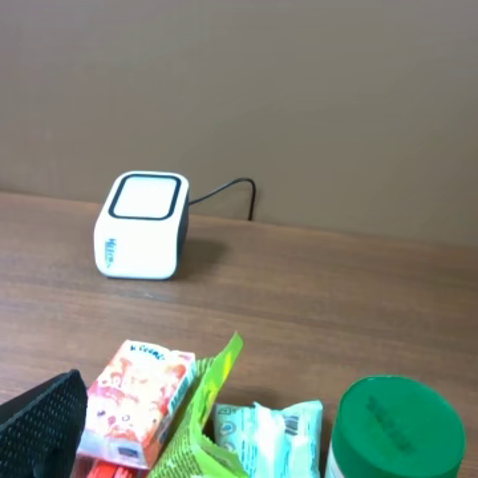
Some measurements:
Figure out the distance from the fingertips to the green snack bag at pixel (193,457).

15.5 cm, roughly.

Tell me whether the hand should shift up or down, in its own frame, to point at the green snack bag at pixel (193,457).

It's down.

